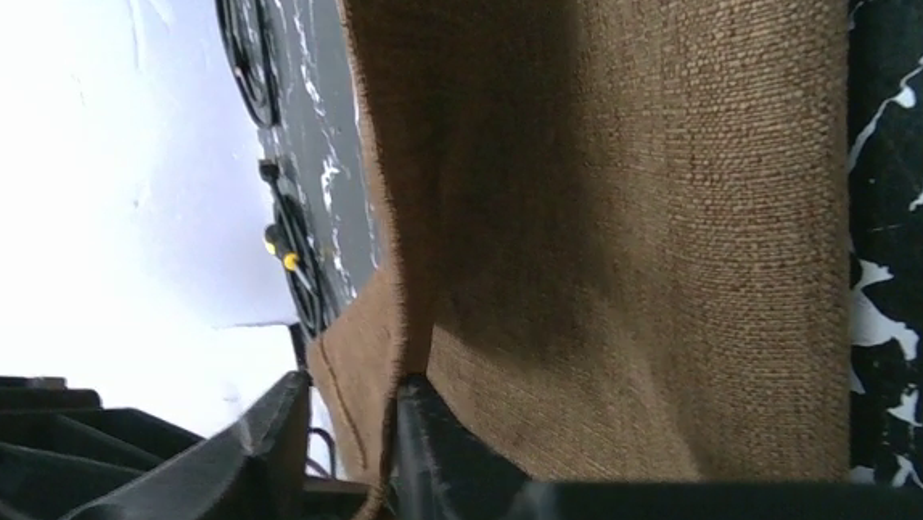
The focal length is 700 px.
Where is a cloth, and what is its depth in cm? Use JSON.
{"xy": [595, 47], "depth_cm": 13.4}
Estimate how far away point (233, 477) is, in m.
0.088
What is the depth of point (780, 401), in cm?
11.4
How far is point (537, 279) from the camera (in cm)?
18.7
